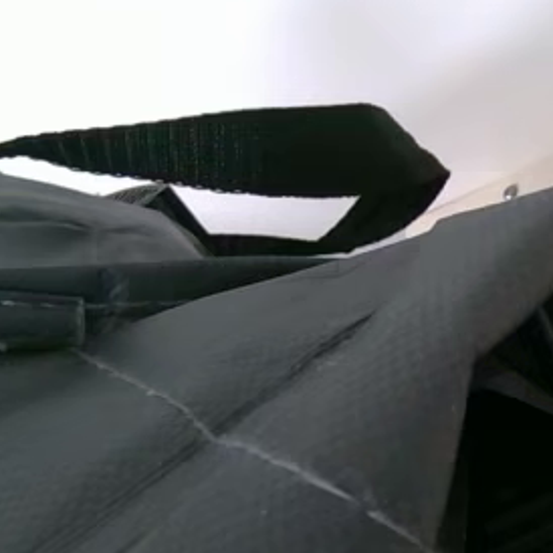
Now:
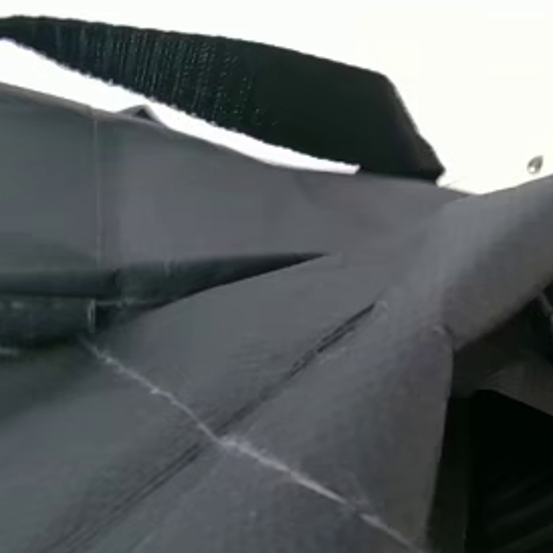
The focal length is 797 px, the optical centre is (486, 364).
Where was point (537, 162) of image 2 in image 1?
[513, 190]
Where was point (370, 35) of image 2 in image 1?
[337, 72]
